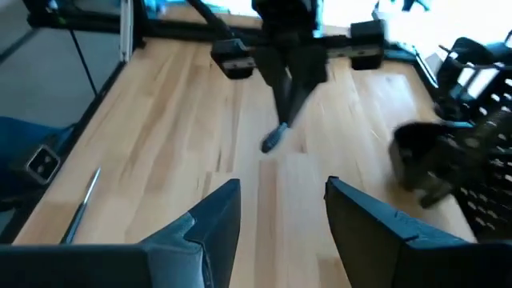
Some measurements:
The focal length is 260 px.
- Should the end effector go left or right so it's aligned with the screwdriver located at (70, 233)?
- Left.
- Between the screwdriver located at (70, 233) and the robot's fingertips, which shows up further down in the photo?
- The screwdriver located at (70, 233).
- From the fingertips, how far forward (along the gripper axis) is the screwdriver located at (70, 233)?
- 18.5 centimetres.
